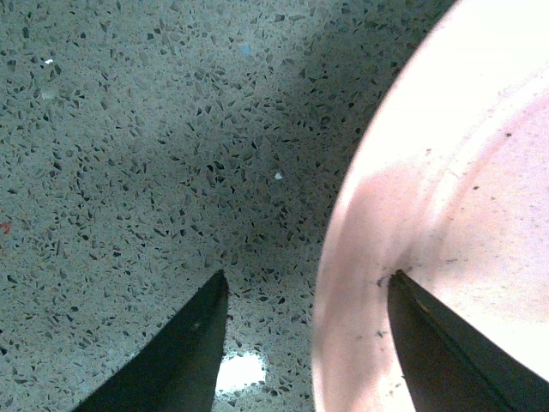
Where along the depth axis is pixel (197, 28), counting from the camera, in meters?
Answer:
0.105m.
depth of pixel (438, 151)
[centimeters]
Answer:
9.1cm.
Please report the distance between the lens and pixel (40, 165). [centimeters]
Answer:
11.4cm.
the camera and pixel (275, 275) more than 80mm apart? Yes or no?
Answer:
Yes.
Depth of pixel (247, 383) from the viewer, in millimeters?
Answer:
117mm.
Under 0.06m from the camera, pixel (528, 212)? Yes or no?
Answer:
No.
